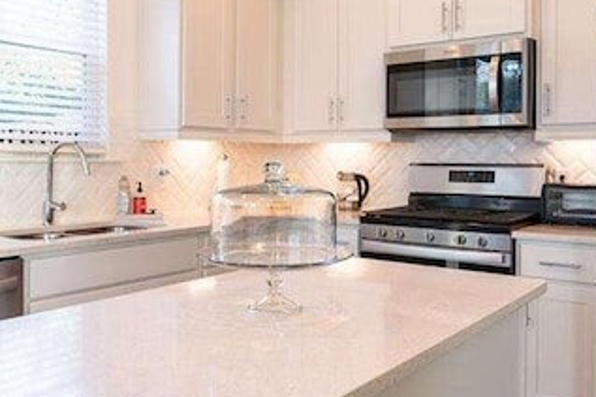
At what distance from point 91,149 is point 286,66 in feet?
4.74

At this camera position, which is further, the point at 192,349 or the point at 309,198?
the point at 309,198

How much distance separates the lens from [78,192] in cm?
325

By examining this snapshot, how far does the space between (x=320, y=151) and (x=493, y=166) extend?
4.02ft

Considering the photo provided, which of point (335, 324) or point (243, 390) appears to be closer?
point (243, 390)

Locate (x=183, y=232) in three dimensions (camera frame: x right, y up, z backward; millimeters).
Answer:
(-566, -163, -3113)

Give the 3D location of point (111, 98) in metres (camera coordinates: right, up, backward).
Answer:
(-1.02, 0.54, -3.40)

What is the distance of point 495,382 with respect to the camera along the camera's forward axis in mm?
1679

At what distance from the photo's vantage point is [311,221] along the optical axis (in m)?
1.52

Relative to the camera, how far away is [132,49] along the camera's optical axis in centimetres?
350

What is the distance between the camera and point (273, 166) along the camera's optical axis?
146 centimetres

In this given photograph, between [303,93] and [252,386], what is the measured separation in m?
3.20

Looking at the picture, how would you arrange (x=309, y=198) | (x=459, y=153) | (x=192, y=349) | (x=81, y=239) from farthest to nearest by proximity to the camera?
(x=459, y=153), (x=81, y=239), (x=309, y=198), (x=192, y=349)

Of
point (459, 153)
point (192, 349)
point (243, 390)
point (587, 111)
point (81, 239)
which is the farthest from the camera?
point (459, 153)

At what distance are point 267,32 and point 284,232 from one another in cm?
256

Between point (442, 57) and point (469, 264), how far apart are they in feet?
3.63

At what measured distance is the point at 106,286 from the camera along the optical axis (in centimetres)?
273

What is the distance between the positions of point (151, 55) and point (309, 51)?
3.44 feet

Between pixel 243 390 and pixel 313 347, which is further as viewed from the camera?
pixel 313 347

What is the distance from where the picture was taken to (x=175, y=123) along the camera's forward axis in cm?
340

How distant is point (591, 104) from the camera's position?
310 centimetres

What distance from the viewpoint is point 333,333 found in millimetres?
1303

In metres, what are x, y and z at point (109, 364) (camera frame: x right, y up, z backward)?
(-0.33, -0.28, -1.10)
